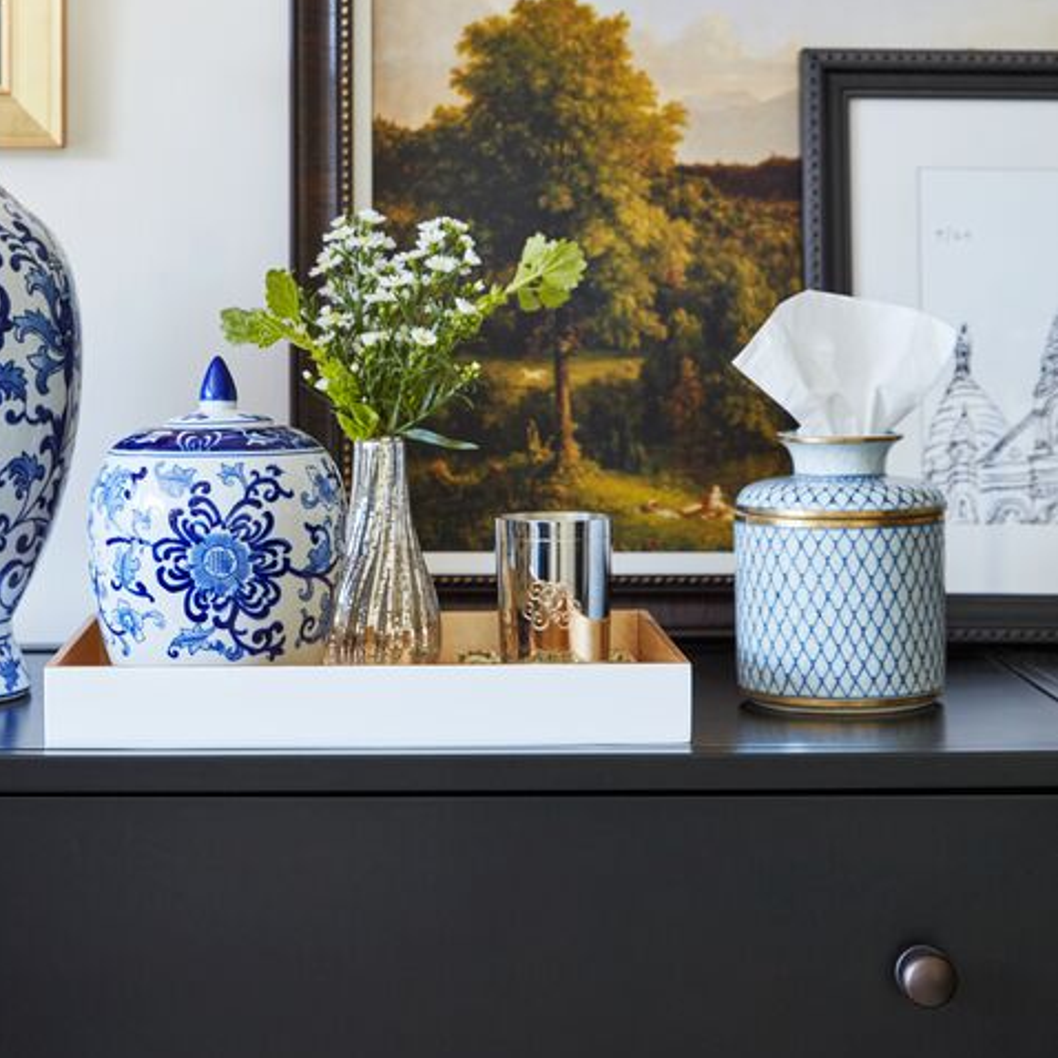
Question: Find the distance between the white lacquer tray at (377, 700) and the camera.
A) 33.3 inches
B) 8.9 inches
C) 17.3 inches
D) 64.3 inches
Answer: D) 64.3 inches

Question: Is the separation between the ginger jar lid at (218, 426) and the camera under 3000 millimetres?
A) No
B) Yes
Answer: B) Yes

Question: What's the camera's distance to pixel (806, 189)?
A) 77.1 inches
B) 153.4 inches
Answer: A) 77.1 inches

